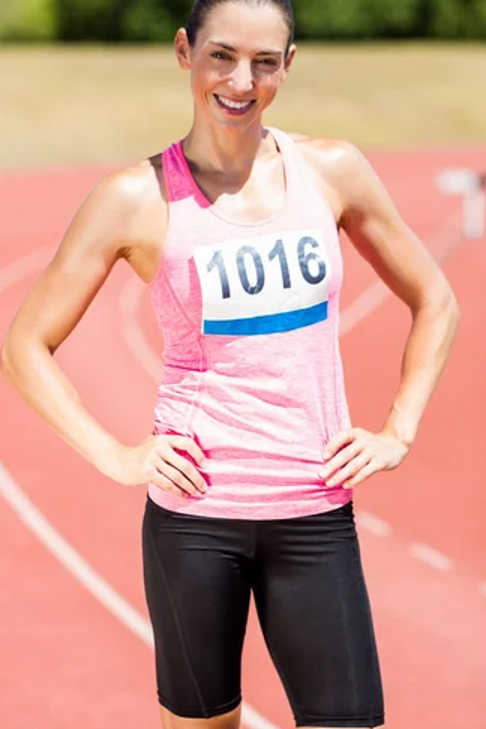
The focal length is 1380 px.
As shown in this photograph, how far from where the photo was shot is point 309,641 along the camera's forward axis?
266 cm

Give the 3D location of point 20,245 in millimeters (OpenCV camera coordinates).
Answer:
(-3158, -1690, 19540)

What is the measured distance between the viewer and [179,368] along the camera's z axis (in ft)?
8.73

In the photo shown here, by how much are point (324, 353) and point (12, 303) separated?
12.4 metres

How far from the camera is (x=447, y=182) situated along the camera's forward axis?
16.5 meters

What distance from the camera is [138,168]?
265cm

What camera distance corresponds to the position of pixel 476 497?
25.7ft

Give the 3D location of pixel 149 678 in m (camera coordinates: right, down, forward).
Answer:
(-0.38, 1.27, 5.63)

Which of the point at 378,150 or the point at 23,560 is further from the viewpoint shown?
the point at 378,150

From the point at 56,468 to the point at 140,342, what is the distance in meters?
4.01

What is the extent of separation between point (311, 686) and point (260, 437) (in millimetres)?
496

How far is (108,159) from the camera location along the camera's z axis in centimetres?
3470

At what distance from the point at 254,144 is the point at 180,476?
26.2 inches

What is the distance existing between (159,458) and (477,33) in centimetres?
6889

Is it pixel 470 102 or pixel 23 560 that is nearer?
pixel 23 560

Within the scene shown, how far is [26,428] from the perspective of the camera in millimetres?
9675

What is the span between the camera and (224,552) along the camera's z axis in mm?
2651

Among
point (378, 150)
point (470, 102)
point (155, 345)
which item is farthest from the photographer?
point (470, 102)

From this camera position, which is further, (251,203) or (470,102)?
(470,102)

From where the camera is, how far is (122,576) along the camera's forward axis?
6.74m

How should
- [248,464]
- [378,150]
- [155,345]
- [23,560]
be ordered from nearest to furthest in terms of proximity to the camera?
[248,464]
[23,560]
[155,345]
[378,150]

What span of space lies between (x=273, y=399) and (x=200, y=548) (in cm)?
32

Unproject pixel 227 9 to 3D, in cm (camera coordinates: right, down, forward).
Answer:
(-3, -66, 256)
